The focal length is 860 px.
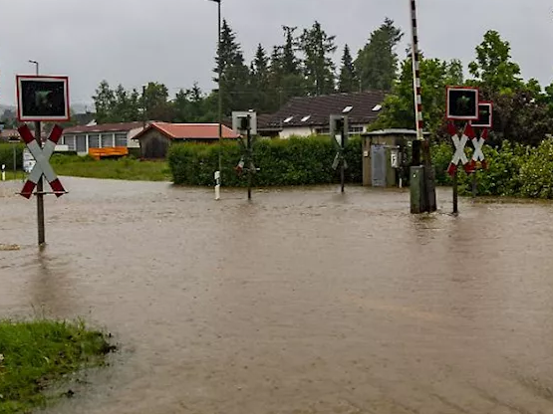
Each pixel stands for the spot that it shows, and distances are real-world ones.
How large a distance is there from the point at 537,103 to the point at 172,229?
22707 millimetres

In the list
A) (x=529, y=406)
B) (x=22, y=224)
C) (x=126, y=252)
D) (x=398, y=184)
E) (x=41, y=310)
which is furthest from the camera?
(x=398, y=184)

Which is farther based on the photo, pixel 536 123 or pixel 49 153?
pixel 536 123

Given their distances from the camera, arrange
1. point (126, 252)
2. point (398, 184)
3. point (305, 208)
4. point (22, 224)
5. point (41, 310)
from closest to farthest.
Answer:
point (41, 310)
point (126, 252)
point (22, 224)
point (305, 208)
point (398, 184)

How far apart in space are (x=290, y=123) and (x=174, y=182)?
40.9 meters

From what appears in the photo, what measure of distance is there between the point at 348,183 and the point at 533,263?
24.1 meters

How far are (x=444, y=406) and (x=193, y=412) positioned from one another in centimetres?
150

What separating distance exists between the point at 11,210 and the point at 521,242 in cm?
1355

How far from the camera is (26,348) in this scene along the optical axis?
19.9 ft

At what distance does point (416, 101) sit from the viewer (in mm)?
19359

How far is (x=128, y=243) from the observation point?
46.3 ft

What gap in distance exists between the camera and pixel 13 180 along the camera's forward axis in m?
43.5

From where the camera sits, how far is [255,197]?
2790cm

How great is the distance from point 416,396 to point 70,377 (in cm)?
228

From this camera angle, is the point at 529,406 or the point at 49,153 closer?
the point at 529,406

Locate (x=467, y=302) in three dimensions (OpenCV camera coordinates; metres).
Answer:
(1.87, 0.93, 8.67)

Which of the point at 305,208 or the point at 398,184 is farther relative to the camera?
the point at 398,184

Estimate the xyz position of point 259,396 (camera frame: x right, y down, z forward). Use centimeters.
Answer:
(-11, 119, 543)

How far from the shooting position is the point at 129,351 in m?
6.56

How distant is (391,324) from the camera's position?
757cm

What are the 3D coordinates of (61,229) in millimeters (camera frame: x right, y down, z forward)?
(-4197, 439, 16588)

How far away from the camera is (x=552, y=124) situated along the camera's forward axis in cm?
3376

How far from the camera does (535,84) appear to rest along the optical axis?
121 ft
